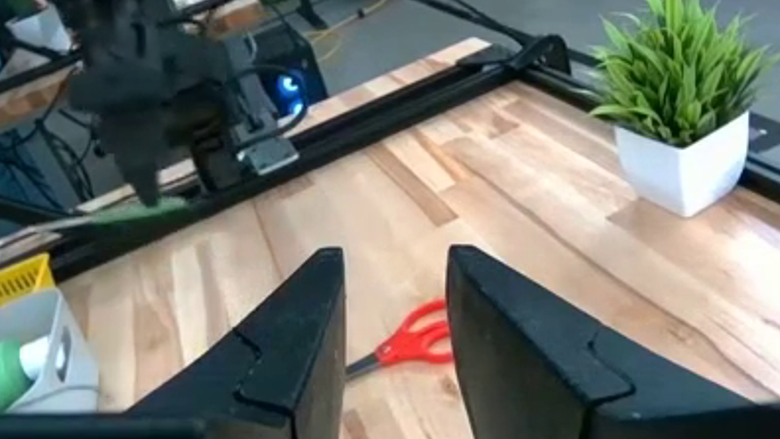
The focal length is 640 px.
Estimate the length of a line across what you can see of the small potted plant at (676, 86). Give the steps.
Actual size ≈ 15.3 cm
Endpoints: (640, 194), (703, 8)
Apparent size = √((703 − 640)² + (194 − 8)²) = 196 px
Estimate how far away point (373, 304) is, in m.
0.520
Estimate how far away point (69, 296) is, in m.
0.677
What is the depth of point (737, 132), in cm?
47.0
